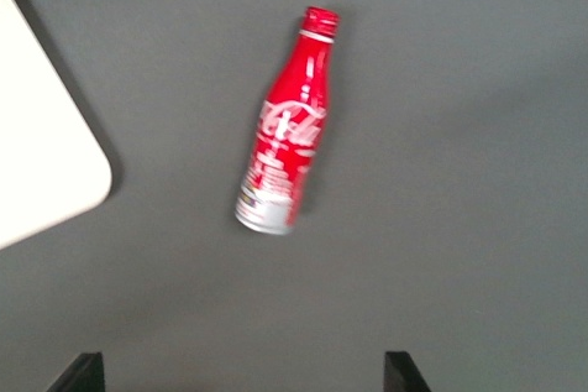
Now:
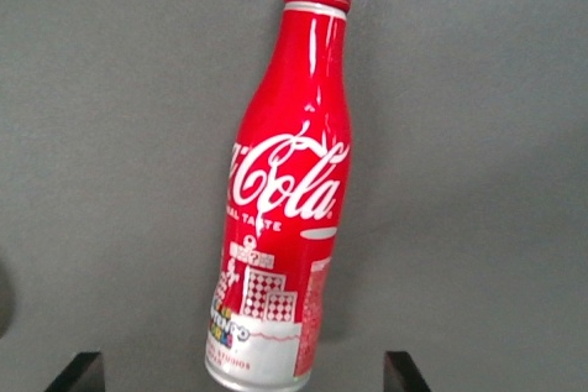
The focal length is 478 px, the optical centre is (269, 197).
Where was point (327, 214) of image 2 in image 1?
[312, 144]
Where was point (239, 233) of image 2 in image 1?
[264, 148]
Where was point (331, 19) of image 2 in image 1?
[324, 43]
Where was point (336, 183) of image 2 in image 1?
[318, 129]
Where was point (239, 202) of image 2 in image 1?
[266, 132]
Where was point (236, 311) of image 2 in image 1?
[258, 188]
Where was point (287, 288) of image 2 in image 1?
[286, 179]
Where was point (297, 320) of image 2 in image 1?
[290, 197]
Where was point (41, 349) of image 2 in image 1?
[137, 205]
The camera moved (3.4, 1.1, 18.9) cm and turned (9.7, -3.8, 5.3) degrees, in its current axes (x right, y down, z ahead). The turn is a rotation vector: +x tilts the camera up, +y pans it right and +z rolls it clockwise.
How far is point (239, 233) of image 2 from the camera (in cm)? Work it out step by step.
In image 1: (264, 148)
Lens distortion: small
Without the rotation = (264, 148) rotated by (-9.7, 3.8, -5.3) degrees = (295, 228)
Parallax in x = 295 - 239 = 56 px
Pixels from centre = 295 - 269 = 26 px
Depth = (focal length × move right - pixels from centre × move ahead) / parallax = (478 × 3.4 - 26 × 18.9) / 56 = (1625.2 - 491.4) / 56 = 1133.8 / 56 = 20.2 cm
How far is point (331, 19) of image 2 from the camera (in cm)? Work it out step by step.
In image 1: (324, 43)
Lens distortion: small
Without the rotation = (324, 43) rotated by (-9.7, 3.8, -5.3) degrees = (343, 122)
Parallax in y = 122 - 19 = 103 px
Pixels from centre = 122 - 197 = -75 px
Depth = (focal length × move down - pixels from centre × move ahead) / parallax = (478 × 1.1 - (-75) × 18.9) / 103 = (525.8 - (-1417.5)) / 103 = 1943.3 / 103 = 18.9 cm
